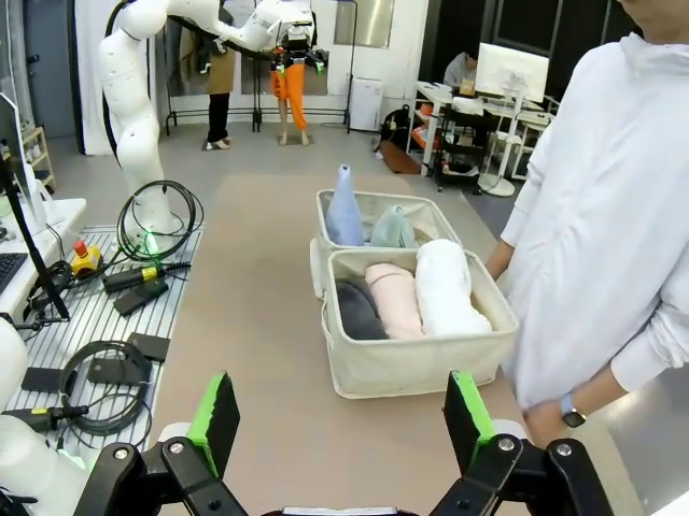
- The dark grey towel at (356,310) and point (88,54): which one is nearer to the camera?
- The dark grey towel at (356,310), it seems.
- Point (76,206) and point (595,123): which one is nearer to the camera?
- Point (595,123), it seems.
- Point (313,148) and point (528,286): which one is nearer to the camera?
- Point (528,286), it seems.
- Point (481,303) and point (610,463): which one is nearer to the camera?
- Point (481,303), it seems.
